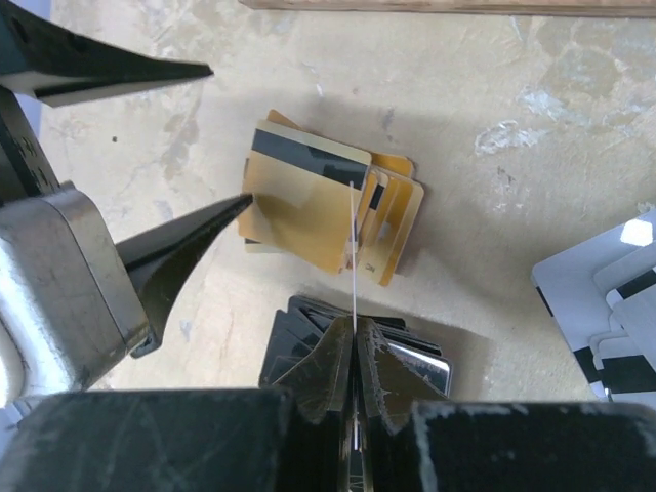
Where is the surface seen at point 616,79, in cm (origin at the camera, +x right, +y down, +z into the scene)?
(11.4, -6.6, 16.7)

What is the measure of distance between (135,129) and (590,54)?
35.9 cm

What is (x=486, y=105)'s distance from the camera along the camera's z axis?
0.660ft

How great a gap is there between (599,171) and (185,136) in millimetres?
293

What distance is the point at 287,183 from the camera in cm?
24.9

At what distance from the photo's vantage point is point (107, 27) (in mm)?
432

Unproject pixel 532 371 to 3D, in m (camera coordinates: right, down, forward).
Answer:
(0.091, 0.056, 0.190)

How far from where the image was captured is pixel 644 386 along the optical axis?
14.2cm

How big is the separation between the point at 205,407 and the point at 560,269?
0.161m

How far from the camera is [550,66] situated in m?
0.182

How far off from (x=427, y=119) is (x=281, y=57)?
117 mm

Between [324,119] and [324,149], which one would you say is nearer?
[324,149]

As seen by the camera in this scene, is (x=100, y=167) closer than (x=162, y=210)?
No

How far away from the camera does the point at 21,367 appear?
0.305 feet

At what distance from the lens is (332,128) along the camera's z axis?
0.261 meters

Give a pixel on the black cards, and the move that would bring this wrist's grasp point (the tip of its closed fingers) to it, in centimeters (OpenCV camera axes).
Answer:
(421, 359), offset (3.3, 2.4, 5.3)

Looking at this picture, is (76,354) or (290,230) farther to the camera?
(290,230)

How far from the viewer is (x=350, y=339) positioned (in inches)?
4.57
